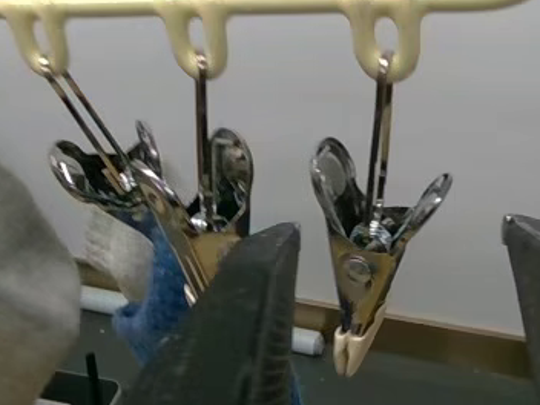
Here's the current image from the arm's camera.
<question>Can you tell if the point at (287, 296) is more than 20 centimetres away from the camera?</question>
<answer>no</answer>
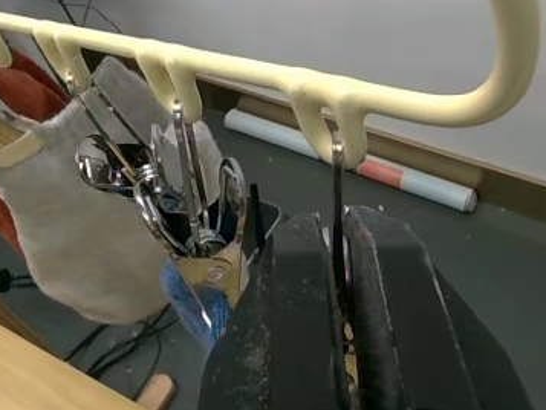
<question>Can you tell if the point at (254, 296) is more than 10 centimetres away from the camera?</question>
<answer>no</answer>
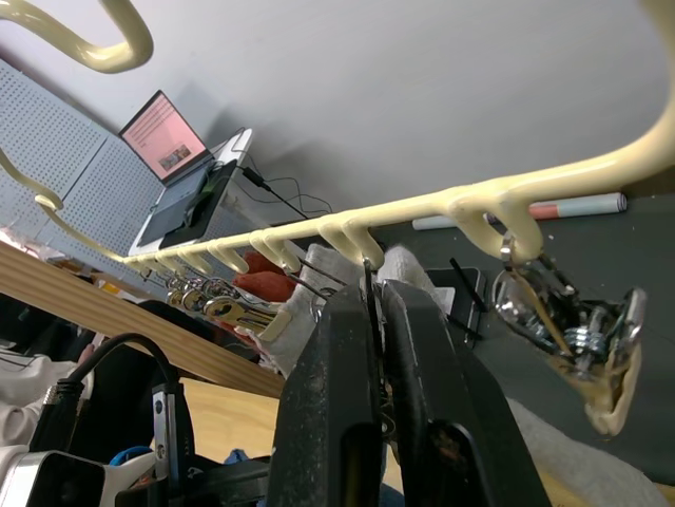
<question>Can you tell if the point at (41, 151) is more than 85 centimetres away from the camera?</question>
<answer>yes</answer>
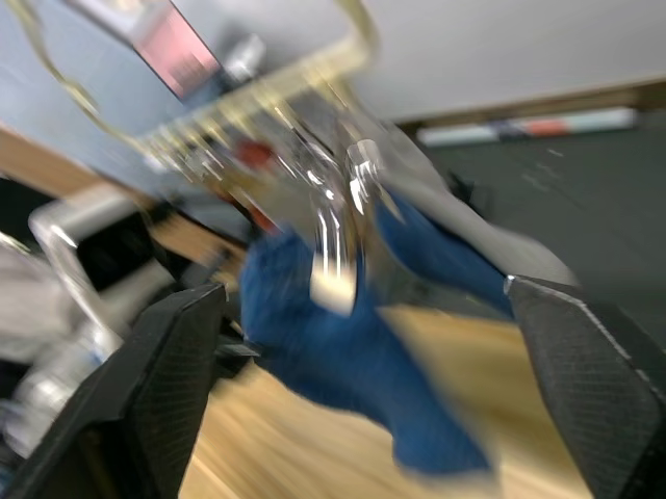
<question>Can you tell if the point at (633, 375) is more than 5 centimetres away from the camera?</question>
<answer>yes</answer>
